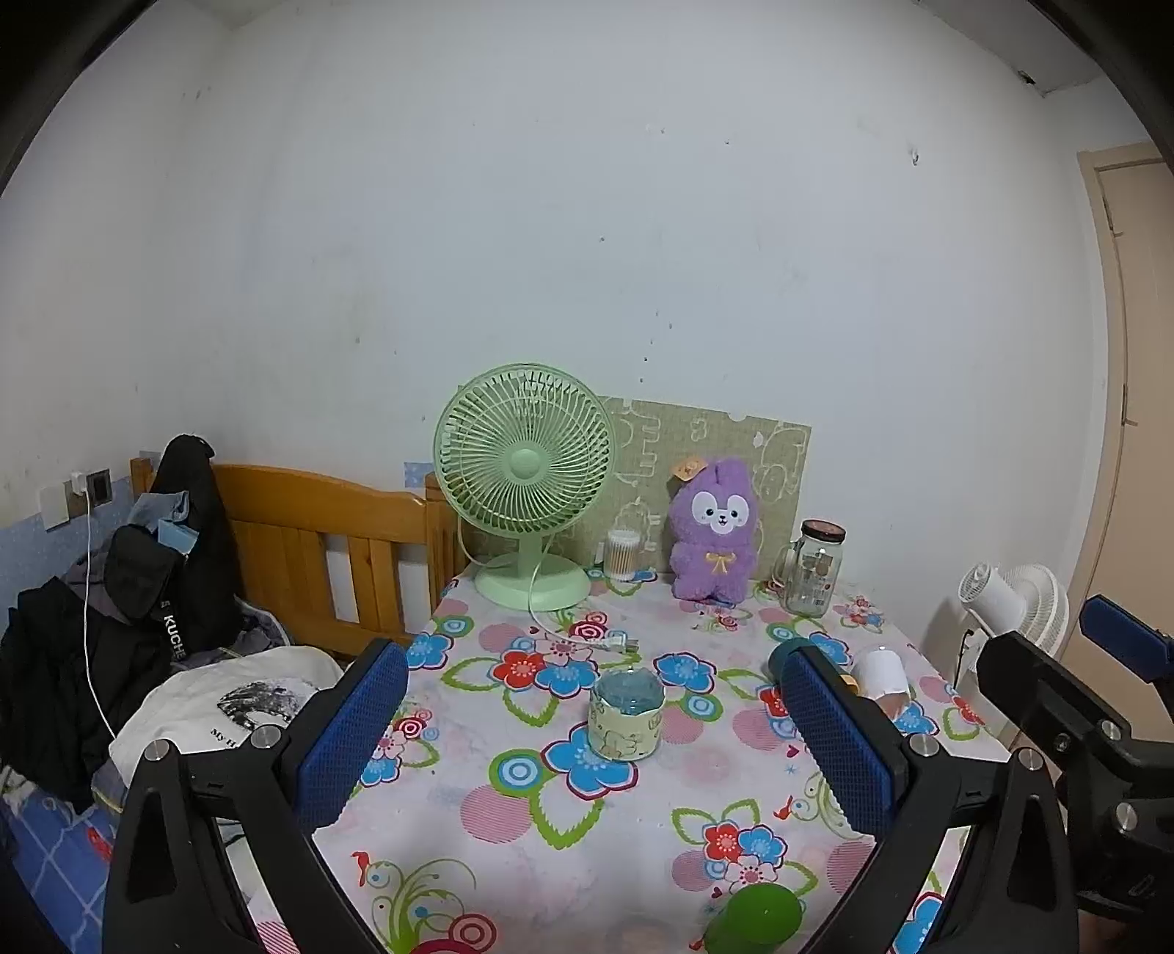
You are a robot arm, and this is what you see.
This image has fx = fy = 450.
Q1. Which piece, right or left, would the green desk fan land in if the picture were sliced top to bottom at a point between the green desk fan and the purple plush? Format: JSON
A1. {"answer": "left"}

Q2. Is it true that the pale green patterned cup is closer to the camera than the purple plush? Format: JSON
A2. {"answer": "yes"}

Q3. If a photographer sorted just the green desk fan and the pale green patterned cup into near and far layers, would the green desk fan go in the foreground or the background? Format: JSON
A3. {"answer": "the background"}

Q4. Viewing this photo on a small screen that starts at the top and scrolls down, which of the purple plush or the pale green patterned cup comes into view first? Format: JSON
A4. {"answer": "the purple plush"}

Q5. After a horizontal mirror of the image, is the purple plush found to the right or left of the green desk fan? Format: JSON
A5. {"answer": "left"}

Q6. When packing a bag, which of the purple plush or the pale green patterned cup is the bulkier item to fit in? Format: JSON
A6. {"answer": "the purple plush"}

